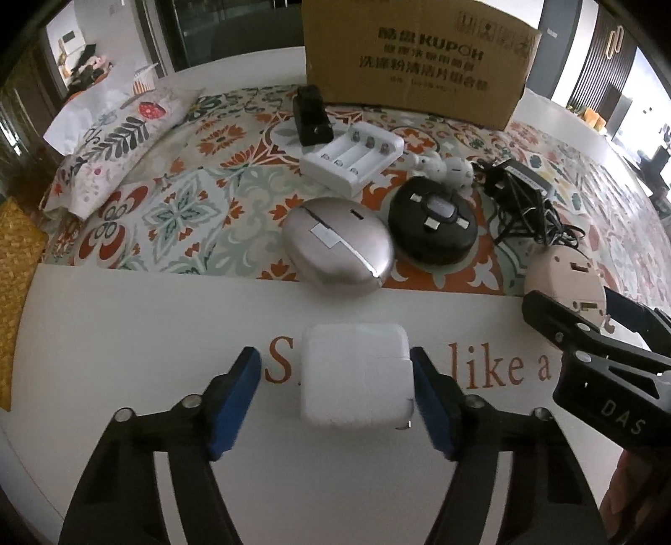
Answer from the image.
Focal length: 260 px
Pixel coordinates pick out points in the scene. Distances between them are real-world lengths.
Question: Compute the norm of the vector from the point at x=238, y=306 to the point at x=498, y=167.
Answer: ~20.7cm

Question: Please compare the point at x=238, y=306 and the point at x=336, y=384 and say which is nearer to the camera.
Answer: the point at x=336, y=384

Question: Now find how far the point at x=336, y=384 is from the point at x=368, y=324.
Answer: ~2.8cm

